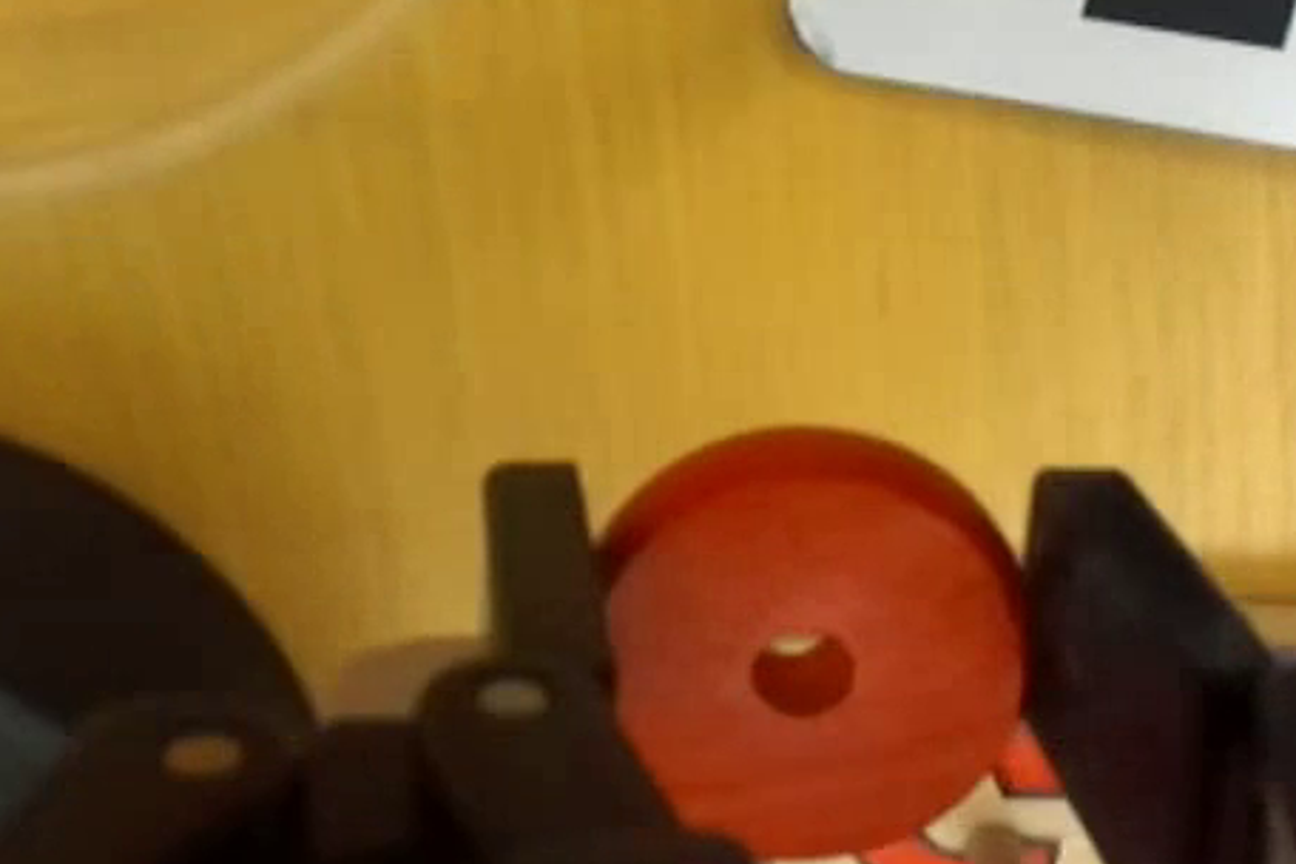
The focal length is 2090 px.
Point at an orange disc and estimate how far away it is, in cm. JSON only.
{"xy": [814, 584], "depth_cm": 16.0}
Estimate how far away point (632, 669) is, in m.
0.17
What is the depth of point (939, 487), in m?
0.16
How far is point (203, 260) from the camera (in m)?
0.24
